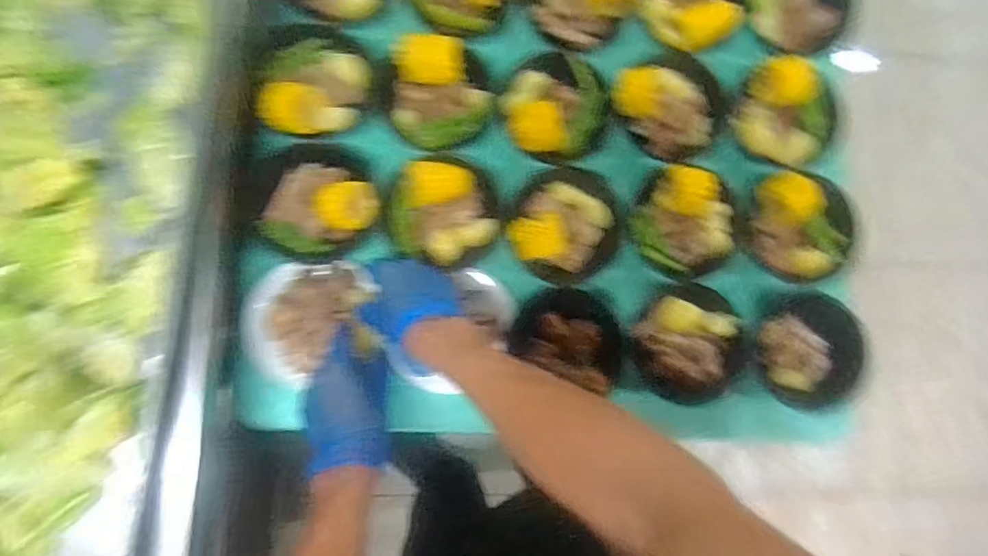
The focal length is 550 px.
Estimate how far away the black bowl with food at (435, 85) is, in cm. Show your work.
Opposite edges: (441, 34), (441, 150)
Physical size ≈ 13.8 cm
Size in pixels = 150 - 34 = 116 px
Depth = focal length * physical size / size in pixels = 550 * 13.8 / 116 = 65.4 cm
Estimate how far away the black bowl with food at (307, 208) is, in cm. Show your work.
Opposite edges: (249, 201), (380, 201)
Physical size ≈ 14.8 cm
Size in pixels = 380 - 249 = 131 px
Depth = focal length * physical size / size in pixels = 550 * 14.8 / 131 = 62.1 cm
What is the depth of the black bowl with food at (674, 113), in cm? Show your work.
Opposite edges: (612, 105), (724, 105)
Physical size ≈ 13.7 cm
Size in pixels = 724 - 612 = 112 px
Depth = focal length * physical size / size in pixels = 550 * 13.7 / 112 = 67.3 cm
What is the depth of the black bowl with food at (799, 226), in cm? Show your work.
Opposite edges: (798, 171), (798, 283)
Physical size ≈ 13.5 cm
Size in pixels = 283 - 171 = 112 px
Depth = focal length * physical size / size in pixels = 550 * 13.5 / 112 = 66.3 cm
